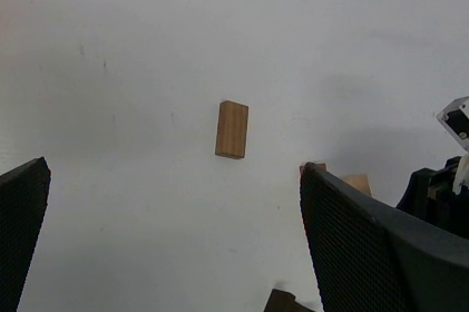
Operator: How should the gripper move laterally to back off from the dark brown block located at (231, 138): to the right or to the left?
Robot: Left
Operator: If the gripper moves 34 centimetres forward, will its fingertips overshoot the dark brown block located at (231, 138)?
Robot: Yes
